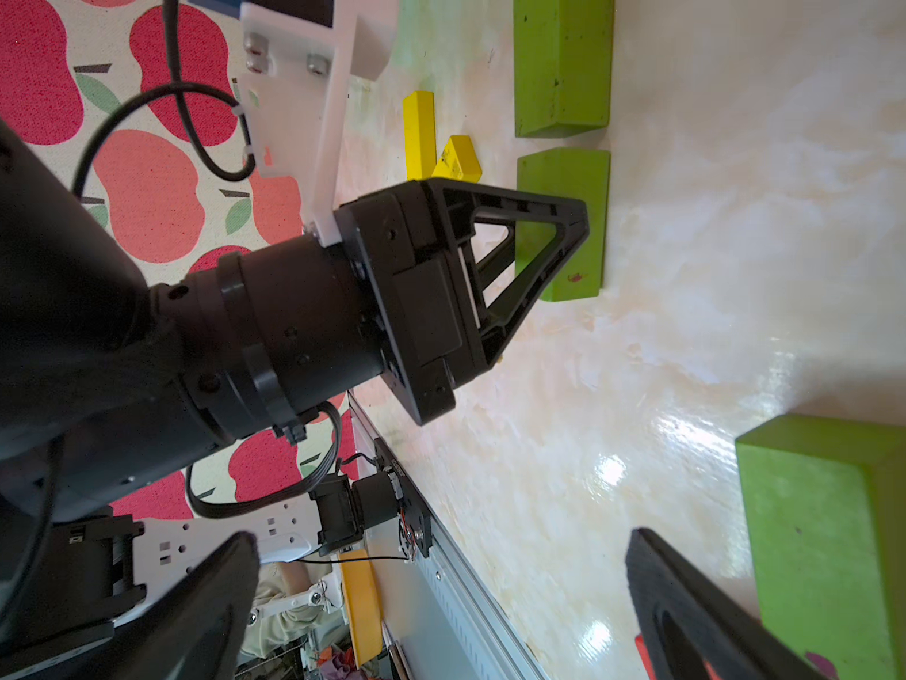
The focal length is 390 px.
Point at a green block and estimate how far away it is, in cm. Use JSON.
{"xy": [563, 30], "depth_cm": 15.1}
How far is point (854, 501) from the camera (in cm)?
9.5
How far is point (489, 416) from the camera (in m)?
0.302
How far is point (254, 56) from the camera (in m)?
0.119
